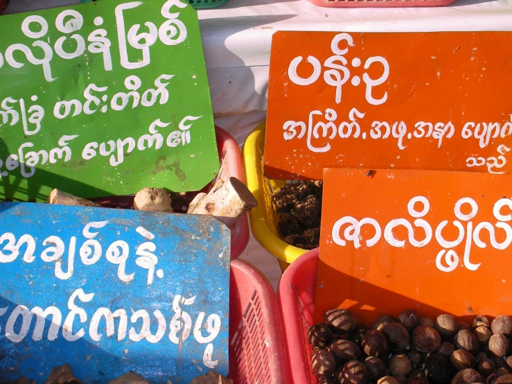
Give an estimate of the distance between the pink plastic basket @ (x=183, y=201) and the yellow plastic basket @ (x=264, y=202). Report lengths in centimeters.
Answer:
approximately 8.6 cm
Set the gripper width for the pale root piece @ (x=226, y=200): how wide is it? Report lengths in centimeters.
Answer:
approximately 3.7 cm
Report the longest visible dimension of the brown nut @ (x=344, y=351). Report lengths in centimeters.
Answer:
approximately 2.5 cm
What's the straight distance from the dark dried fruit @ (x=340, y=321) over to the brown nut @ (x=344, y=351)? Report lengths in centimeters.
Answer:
approximately 2.7 cm
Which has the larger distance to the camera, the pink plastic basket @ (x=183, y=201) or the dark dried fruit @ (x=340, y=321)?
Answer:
the pink plastic basket
